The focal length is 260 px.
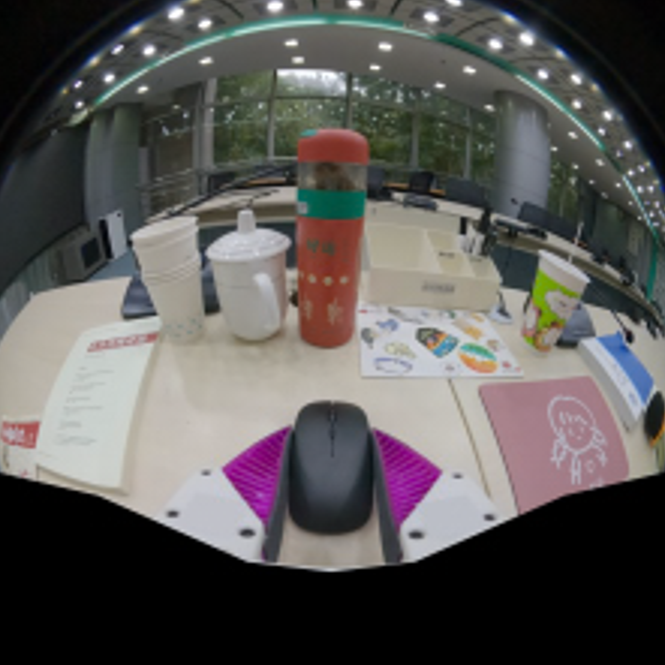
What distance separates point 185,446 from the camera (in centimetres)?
17.9

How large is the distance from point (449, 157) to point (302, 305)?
5676 millimetres

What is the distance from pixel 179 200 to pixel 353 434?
522.7 cm

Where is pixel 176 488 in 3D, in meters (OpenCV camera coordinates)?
(-0.120, 0.120, 0.147)

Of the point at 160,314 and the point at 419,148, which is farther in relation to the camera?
the point at 419,148

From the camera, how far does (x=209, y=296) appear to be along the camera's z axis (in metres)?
0.34

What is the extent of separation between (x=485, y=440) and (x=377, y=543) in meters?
0.13

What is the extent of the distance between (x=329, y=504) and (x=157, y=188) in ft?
17.95

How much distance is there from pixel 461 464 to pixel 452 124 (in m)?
5.94

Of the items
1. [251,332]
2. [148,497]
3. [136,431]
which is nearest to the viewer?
[148,497]

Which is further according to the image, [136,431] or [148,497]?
[136,431]

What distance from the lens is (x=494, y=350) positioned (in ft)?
0.98

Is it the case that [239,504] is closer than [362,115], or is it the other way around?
[239,504]

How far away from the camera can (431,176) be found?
2.25 m

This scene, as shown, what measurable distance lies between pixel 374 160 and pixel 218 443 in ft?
17.00

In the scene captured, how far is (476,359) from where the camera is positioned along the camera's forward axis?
28.5 centimetres

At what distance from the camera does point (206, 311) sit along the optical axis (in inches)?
13.26

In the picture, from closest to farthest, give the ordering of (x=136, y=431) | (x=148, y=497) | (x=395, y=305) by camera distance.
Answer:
(x=148, y=497), (x=136, y=431), (x=395, y=305)

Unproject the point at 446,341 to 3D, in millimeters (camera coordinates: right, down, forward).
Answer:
(145, 11, 313)

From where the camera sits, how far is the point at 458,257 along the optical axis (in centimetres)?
37.7

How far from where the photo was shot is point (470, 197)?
7.927ft

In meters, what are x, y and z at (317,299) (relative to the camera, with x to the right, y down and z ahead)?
(-0.015, -0.033, 0.259)

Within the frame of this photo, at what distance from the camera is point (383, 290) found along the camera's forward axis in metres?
0.36
